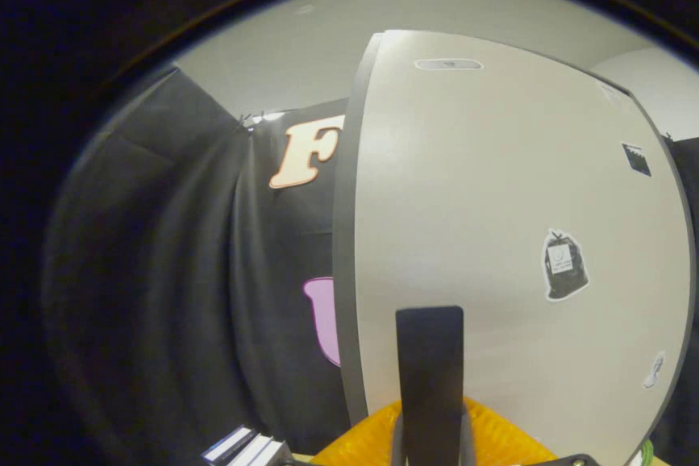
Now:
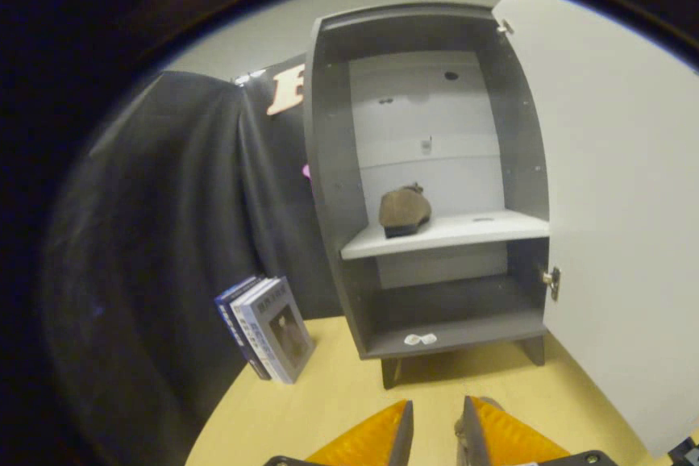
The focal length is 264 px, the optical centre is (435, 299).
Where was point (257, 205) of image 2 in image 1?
[244, 315]
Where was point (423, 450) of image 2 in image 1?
out of view
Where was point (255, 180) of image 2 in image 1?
[244, 281]
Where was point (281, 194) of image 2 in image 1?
[274, 310]
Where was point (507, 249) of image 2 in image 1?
hidden
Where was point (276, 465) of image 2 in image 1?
on the gripper
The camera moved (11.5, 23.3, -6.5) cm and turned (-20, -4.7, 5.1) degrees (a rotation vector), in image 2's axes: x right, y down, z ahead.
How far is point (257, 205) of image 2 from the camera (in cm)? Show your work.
In image 1: (244, 315)
Lens distortion: too large to triangulate
Estimated depth ≈ 66.8 cm
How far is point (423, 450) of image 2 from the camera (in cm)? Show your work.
In image 1: out of view, so can't triangulate
Estimated depth ≈ 35.8 cm
